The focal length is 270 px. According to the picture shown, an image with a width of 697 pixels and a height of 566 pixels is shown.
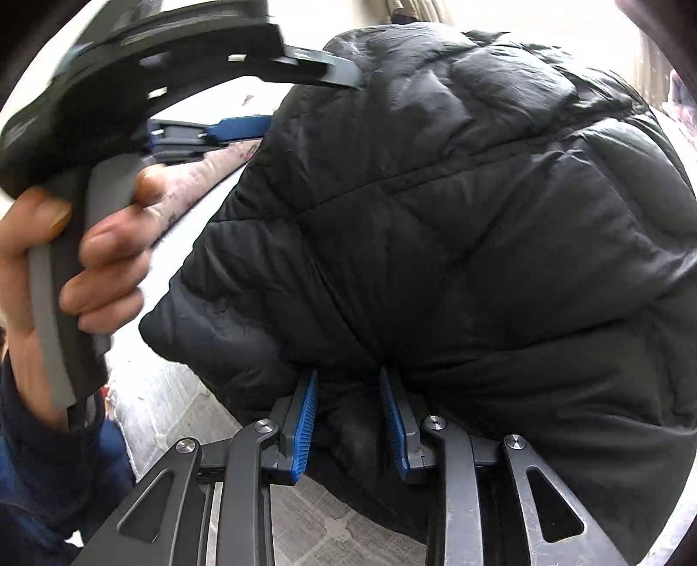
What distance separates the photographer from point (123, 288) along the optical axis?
0.096m

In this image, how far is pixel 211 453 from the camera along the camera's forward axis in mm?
67

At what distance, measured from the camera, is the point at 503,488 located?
54 millimetres

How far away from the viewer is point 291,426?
0.272 feet

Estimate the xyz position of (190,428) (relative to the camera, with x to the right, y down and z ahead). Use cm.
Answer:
(-14.0, 10.7, 18.7)

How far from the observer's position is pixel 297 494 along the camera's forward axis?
0.455ft

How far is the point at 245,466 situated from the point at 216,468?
0.013 m

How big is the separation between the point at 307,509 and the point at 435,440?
4.65 inches

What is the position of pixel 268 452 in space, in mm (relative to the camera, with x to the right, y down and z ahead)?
(-25, 45, 71)

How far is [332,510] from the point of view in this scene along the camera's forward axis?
13.1 centimetres

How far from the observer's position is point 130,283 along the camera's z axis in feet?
0.324

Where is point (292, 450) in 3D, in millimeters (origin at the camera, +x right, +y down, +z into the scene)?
(-18, 44, 73)

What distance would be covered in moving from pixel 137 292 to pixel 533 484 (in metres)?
0.182

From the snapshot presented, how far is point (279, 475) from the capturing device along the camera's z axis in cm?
6.6

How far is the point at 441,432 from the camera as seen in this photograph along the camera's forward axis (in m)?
0.073
